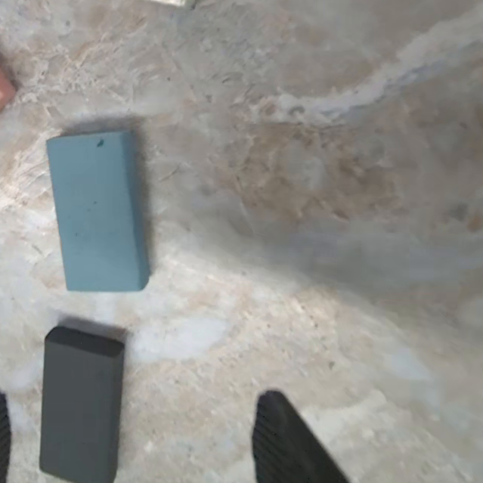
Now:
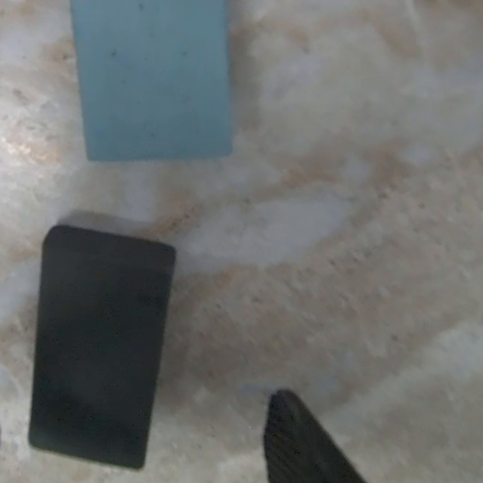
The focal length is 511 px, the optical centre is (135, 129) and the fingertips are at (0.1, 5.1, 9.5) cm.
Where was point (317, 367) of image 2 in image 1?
[220, 432]
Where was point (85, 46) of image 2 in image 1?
[62, 229]
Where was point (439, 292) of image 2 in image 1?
[289, 384]
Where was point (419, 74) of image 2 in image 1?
[253, 246]
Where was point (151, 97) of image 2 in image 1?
[96, 258]
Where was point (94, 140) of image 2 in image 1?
[68, 280]
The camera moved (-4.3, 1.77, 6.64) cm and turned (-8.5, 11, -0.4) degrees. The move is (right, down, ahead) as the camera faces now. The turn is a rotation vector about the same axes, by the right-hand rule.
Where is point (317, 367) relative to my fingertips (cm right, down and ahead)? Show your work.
Match in image 1: (220, 432)
Lens distortion: small
Corrected for the turn = (220, 432) rotated by (8.5, -11, 0.4) degrees = (117, 334)
Parallax in x = 117 - 317 = -200 px
Pixels from centre = 117 - 135 = -18 px
Depth = (focal length * move right - pixels from centre * move ahead) / parallax = (511 * (-4.3) - (-18) * 6.64) / (-200) = (-2197.3 - (-119.52)) / (-200) = -2077.78 / (-200) = 10.4 cm
Right of the camera: about 3.7 cm
Down from the camera: about 4.5 cm
From the fingertips = (right, down, depth) - fingertips = (3.7, 4.5, 10.4) - (0.1, 5.1, 9.5) = (3.6, -0.6, 0.9) cm
Would closing now pinch that exact spot? maybe
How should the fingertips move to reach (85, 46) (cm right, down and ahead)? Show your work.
Match in image 1: (62, 229)
Lens distortion: small
Corrected for the turn = (62, 229) rotated by (8.5, -11, 0.4) degrees = (-41, 154)
Parallax in x = -41 - 85 = -126 px
Pixels from centre = -41 - 135 = -176 px
Depth = (focal length * move right - pixels from centre * move ahead) / parallax = (511 * (-4.3) - (-176) * 6.64) / (-126) = (-2197.3 - (-1168.64)) / (-126) = -1028.66 / (-126) = 8.2 cm
Right of the camera = (x - centre x) * depth / focal length = (85 - 135) * 8.2 / 511 = -0.8 cm
Down from the camera = (y - centre y) * depth / focal length = (46 - 129) * 8.2 / 511 = -1.3 cm
From the fingertips = (right, down, depth) - fingertips = (-0.8, -1.3, 8.2) - (0.1, 5.1, 9.5) = (-0.9, -6.4, -1.3) cm
Would closing now pinch that exact spot? no
